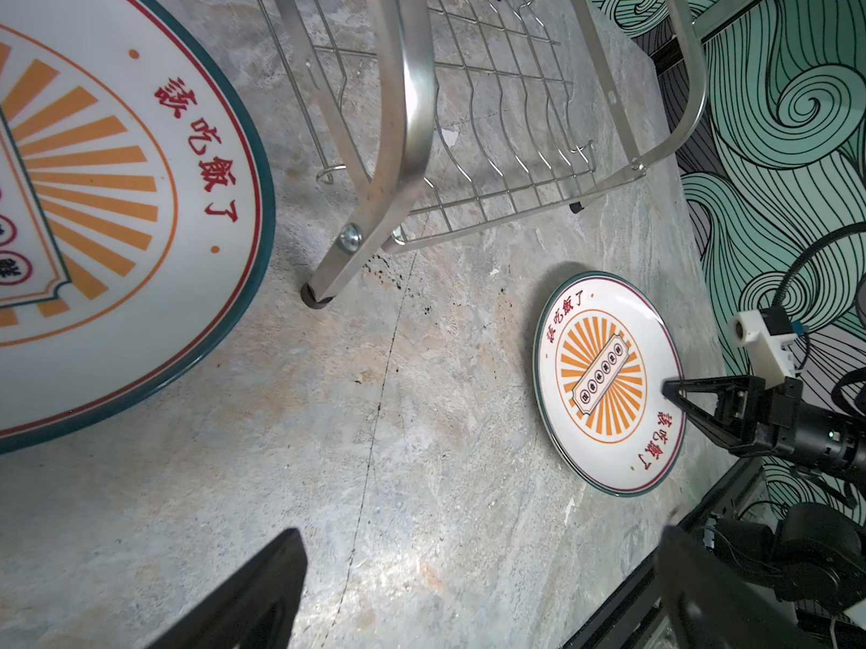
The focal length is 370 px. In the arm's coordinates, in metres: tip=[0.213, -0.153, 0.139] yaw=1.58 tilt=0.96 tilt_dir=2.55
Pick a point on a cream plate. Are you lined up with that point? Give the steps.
Cream plate: pixel (605, 350)
Where the gripper would land, going straight down: (318, 495)
Error right in the image ≈ 0.278 m
Error up in the image ≈ 0.113 m
Image right, in the arm's axes = (cos(yaw), sin(yaw)) = (cos(1.58), sin(1.58)) = (-0.009, 1.000)
Image up, in the arm's axes = (-sin(yaw), cos(yaw)) = (-1.000, -0.009)
Move = error right × image right + error up × image up = 0.278 × (-0.009, 1.000) + 0.113 × (-1.000, -0.009) = (-0.116, 0.277) m
New position = tip + move = (0.213, -0.153) + (-0.116, 0.277) = (0.097, 0.124) m
Length of the move = √((-0.116)² + 0.277²) = 0.300 m
Lined up (within 0.02 m)? 0.300 ≥ 0.02, so no
